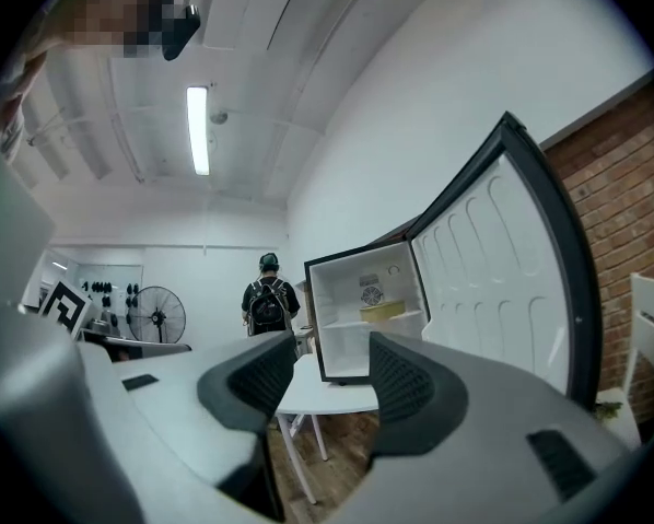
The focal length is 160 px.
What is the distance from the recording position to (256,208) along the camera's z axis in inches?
113.17

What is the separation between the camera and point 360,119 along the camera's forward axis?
1145 mm

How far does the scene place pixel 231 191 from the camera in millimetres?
2599

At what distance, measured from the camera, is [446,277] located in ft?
1.08

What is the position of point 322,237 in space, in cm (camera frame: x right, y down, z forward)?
(-5.6, -27.0, 183.0)

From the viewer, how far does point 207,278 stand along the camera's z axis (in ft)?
7.15

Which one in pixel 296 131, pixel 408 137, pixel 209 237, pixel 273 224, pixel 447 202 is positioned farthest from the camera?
pixel 273 224

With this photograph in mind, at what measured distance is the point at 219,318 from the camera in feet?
6.90

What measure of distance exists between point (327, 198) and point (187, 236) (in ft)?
7.50

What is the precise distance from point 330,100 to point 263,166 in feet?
4.53

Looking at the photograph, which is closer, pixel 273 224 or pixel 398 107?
pixel 398 107

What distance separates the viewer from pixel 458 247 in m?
0.28

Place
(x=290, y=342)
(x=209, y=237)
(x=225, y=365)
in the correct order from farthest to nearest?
(x=209, y=237)
(x=290, y=342)
(x=225, y=365)

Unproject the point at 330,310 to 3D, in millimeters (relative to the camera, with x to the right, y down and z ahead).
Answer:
(16, 209, 702)

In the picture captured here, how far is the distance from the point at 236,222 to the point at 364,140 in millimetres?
2429

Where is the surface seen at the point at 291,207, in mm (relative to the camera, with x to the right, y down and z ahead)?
(-627, -955, 2759)

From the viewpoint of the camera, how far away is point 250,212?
2802 millimetres

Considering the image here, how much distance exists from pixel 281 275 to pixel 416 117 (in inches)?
105.51

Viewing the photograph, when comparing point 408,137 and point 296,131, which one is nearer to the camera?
point 408,137

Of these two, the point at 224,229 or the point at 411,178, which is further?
the point at 224,229

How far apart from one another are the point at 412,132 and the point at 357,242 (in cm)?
88.2

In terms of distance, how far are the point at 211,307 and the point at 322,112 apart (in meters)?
2.95

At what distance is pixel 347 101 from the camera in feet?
4.16
